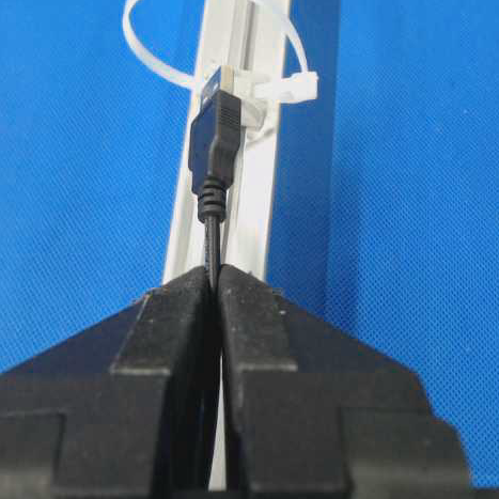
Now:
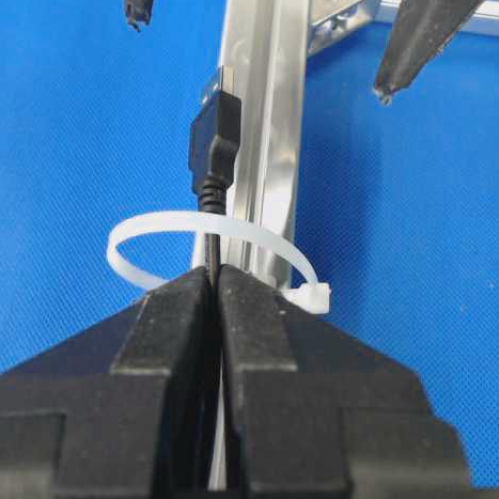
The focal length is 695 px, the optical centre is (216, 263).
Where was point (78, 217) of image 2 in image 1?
[94, 49]
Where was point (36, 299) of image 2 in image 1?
[58, 114]
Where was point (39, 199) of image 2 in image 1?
[59, 34]
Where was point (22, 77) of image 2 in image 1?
out of view
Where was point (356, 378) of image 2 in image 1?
on the gripper
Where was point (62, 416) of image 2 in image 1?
on the gripper
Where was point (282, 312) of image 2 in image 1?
on the gripper
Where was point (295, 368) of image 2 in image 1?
on the gripper
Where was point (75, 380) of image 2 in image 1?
on the gripper
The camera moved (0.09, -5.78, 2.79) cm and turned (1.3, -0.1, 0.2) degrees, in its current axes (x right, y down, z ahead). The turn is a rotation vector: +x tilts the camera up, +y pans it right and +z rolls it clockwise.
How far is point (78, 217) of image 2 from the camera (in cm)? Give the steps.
In image 1: (94, 49)
Lens distortion: small
Without the rotation = (94, 49) rotated by (-1.3, 0.1, -0.2) degrees = (95, 67)
Parallax in y = 67 - 217 = -150 px
Pixels from centre = 67 - 263 = -196 px
Depth = (focal length * move down - pixels from centre * move ahead) / parallax = (695 * (-5.78) - (-196) * 2.79) / (-150) = (-4017.1 - (-546.84)) / (-150) = -3470.26 / (-150) = 23.1 cm
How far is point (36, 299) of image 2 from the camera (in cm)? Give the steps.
In image 1: (58, 114)
Lens distortion: small
Without the rotation = (58, 114) rotated by (-1.3, 0.1, -0.2) degrees = (60, 131)
Parallax in y = 131 - 299 = -168 px
Pixels from centre = 131 - 263 = -132 px
Depth = (focal length * move down - pixels from centre * move ahead) / parallax = (695 * (-5.78) - (-132) * 2.79) / (-168) = (-4017.1 - (-368.28)) / (-168) = -3648.82 / (-168) = 21.7 cm
